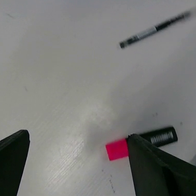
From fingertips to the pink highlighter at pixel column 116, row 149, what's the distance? Approx. 17 centimetres
